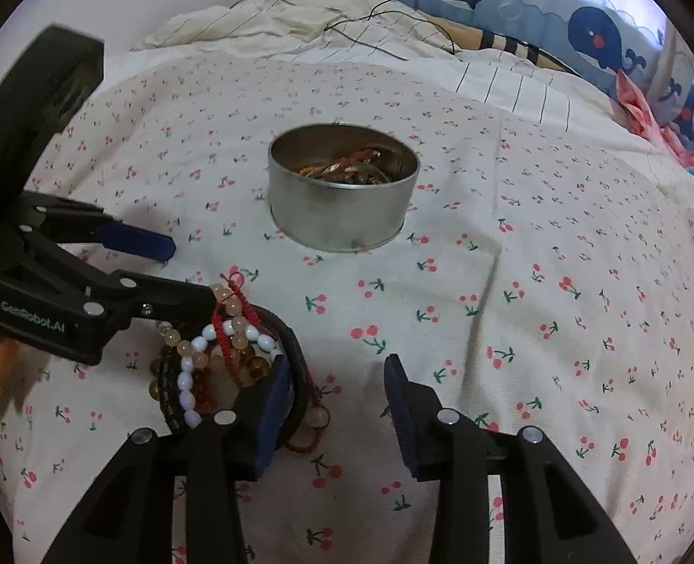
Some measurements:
**Camera-to-tin at column 342, row 200 range? Round it. Write numbers in words.**
Fifteen centimetres.

**Tell me which of pixel column 134, row 287 and pixel column 430, row 322 sits nearer to the lens.**
Pixel column 134, row 287.

**Please tell me whether the sheet at column 500, row 261 or pixel column 459, row 232 is farther from the camera.**
Pixel column 459, row 232.

**Tell me the distance from the viewpoint to pixel column 518, row 179. Round it. Write numbers in words.**
Twenty-four centimetres.

**Depth to pixel column 350, row 58, please. Round it. Write numbers in words.**
Forty-seven centimetres.

**Depth of pixel column 404, row 216 from the viewer? Round it. Write numbers in words.**
Nineteen centimetres.

**So how far away from us is pixel column 437, row 472 in this picture? Round it. Write numbers in words.**
Six centimetres.

**Straight-line distance, the sheet at column 500, row 261 to the tin at column 342, row 200? Round it. Write numbers in words.**
Ten centimetres.

